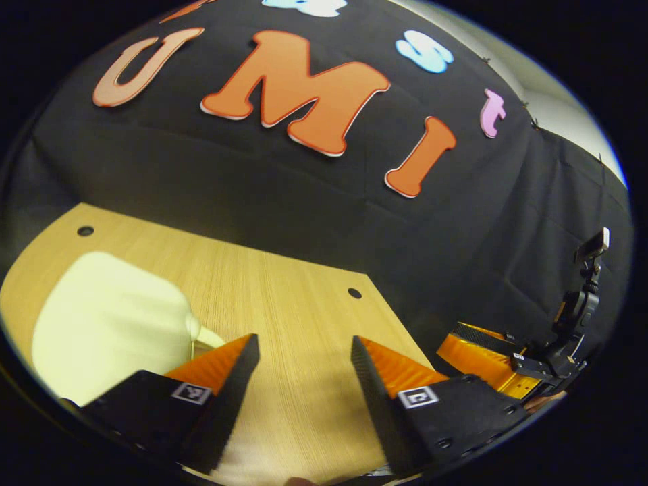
Distance of the spot at pixel (368,156) from the lens?
a) 322 millimeters b) 1012 millimeters c) 571 millimeters
c) 571 millimeters
What distance is the spot at pixel (258,152) from the camera at?
a) 2570 millimeters b) 483 millimeters c) 1472 millimeters d) 843 millimeters
b) 483 millimeters
Please determine whether the spot at pixel (248,237) is closer to the camera than the spot at pixel (414,226).
a) No b) Yes
b) Yes
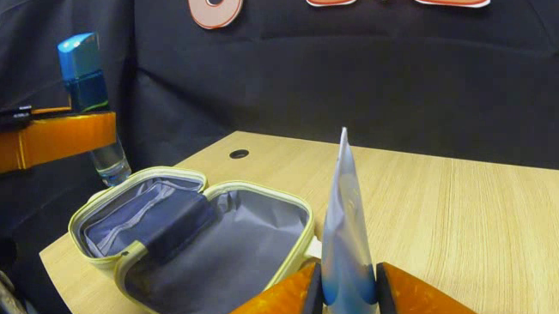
Distance of the spot at pixel (401,202) from the lens?
a) 287 millimeters b) 731 millimeters c) 458 millimeters
c) 458 millimeters
What distance is the spot at pixel (490,272) from the camera at?
a) 264 millimeters b) 955 millimeters c) 622 millimeters d) 405 millimeters
a) 264 millimeters
Please determine whether the spot at pixel (293,298) is closer to the camera than the spot at pixel (436,97).
a) Yes b) No
a) Yes
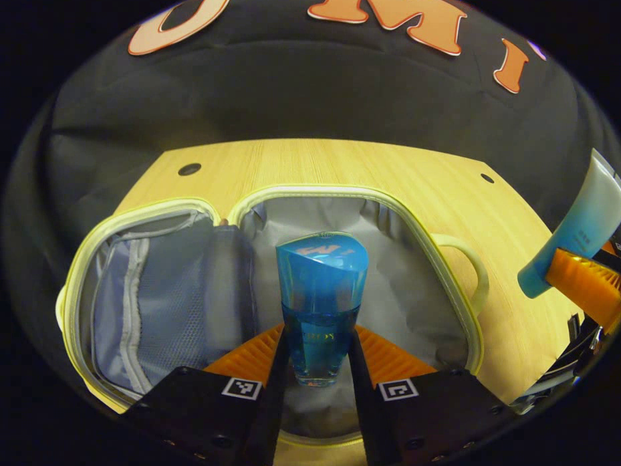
Distance of the spot at pixel (347,211) from the lens?
a) 649 millimeters b) 298 millimeters c) 1412 millimeters d) 3072 millimeters
b) 298 millimeters
What distance is the spot at pixel (253,162) from the camera at?
a) 445 millimeters b) 202 millimeters
a) 445 millimeters
Please determine whether the spot at pixel (452,329) is closer to the camera than the spot at pixel (318,127).
a) Yes b) No
a) Yes
